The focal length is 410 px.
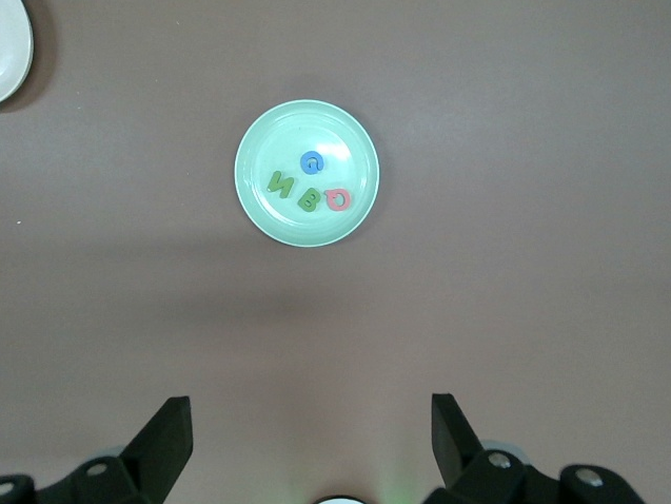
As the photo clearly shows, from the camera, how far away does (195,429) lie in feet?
2.170

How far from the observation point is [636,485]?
0.658 m

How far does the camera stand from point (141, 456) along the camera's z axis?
0.113 m

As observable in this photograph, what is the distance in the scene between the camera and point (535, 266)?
0.596m

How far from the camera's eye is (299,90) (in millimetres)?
561

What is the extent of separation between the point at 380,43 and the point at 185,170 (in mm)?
322

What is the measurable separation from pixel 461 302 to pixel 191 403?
0.456 metres

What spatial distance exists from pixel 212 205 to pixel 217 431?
1.206 ft

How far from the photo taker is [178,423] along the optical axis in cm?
13.7

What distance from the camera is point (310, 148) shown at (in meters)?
0.572

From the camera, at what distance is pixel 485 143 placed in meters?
0.566

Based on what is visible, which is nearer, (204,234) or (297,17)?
(297,17)

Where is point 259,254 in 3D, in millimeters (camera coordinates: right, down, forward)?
(-112, 4, 605)

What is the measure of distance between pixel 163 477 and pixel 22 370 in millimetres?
702

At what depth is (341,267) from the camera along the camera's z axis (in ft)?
1.985

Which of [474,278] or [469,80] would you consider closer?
[469,80]

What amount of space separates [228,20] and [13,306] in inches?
21.25

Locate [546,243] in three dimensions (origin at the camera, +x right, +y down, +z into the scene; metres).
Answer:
(0.307, -0.013, 0.589)

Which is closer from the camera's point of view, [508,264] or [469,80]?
[469,80]

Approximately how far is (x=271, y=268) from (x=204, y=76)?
28.3 centimetres

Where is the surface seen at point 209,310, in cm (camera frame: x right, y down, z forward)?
(-19.3, 8.9, 62.3)
